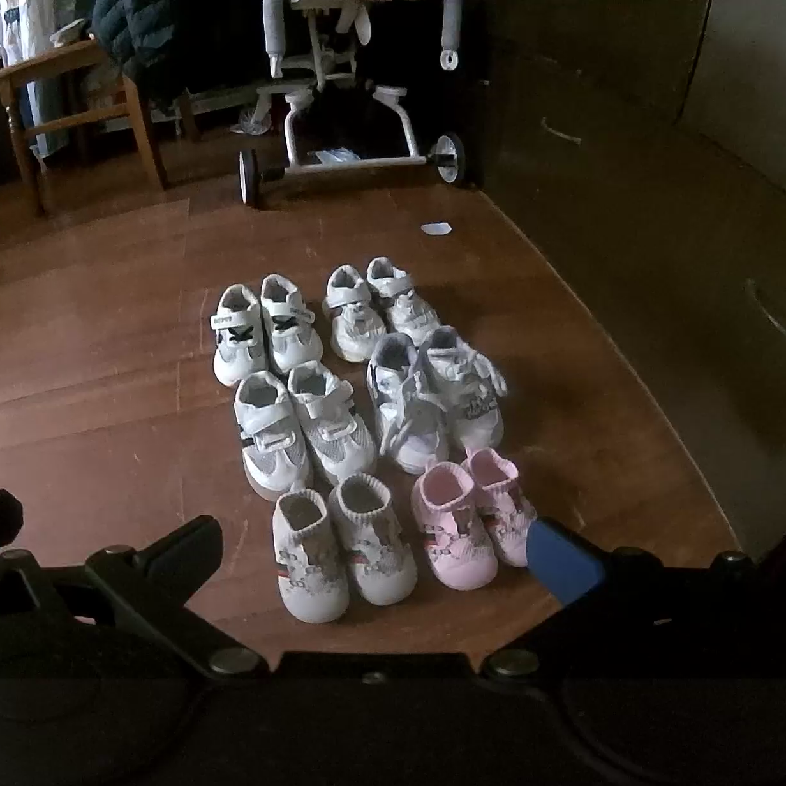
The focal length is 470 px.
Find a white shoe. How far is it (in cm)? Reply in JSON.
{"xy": [275, 459], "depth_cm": 48.0}
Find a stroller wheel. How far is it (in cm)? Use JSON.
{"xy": [449, 150], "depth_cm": 88.3}
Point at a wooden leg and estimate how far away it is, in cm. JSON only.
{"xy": [141, 122], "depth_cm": 74.9}
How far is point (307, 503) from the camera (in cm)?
42.3
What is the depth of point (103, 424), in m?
0.54
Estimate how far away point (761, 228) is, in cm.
34.8
